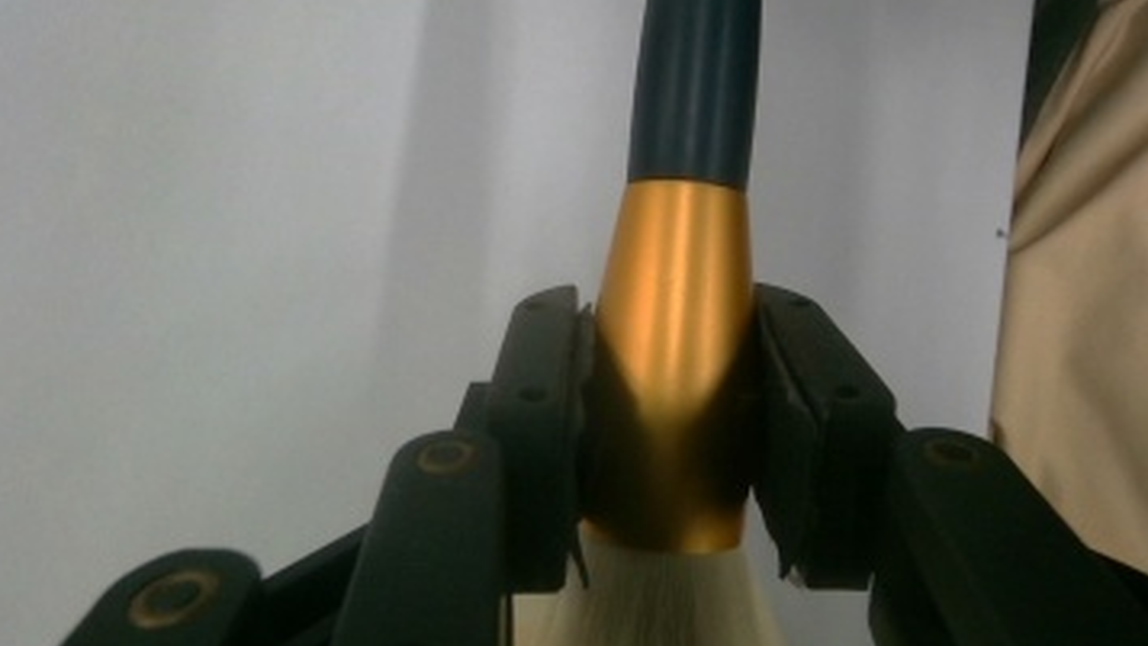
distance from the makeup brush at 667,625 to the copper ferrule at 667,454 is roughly 2 cm
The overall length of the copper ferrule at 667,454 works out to 4 cm.
